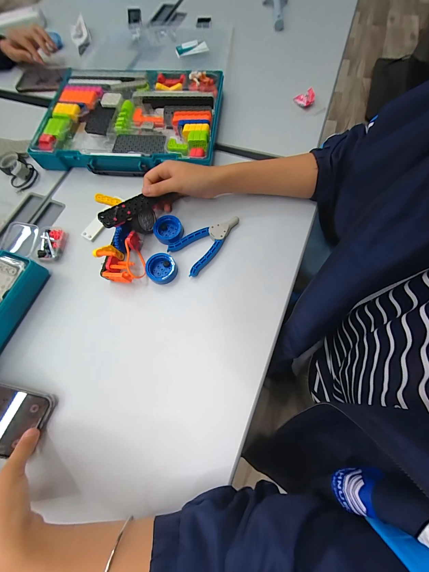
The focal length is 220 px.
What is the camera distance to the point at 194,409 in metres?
0.33

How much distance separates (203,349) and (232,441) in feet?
0.43

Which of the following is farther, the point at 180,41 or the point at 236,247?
the point at 180,41

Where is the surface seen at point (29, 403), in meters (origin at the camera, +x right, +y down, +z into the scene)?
(-0.250, 0.158, 0.303)

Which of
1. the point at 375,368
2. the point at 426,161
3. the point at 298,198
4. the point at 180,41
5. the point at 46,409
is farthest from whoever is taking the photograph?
the point at 180,41

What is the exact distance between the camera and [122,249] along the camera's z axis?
375 mm

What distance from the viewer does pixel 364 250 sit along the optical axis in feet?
0.63

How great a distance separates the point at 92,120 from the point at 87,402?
53.0 cm

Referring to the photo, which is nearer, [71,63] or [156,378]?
[156,378]

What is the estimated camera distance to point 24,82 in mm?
568

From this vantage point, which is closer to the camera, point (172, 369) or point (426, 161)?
point (426, 161)

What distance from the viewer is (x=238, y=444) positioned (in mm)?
299

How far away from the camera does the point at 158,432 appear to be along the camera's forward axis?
1.037ft

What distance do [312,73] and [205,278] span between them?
3.168 feet

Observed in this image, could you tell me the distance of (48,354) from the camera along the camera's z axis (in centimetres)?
33.9

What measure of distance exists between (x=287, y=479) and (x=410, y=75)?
212.6 centimetres

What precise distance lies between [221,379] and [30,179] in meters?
0.54

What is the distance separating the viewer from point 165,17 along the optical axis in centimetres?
63.2

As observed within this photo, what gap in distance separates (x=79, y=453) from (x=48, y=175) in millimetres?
513

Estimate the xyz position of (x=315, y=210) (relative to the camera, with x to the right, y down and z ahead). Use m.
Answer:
(0.182, -0.136, 0.406)

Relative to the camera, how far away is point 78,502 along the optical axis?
0.909 feet

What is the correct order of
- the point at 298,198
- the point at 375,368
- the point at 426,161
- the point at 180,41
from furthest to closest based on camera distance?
the point at 180,41 > the point at 298,198 > the point at 375,368 > the point at 426,161

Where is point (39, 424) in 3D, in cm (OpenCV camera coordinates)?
(-23.7, 18.7, 30.4)
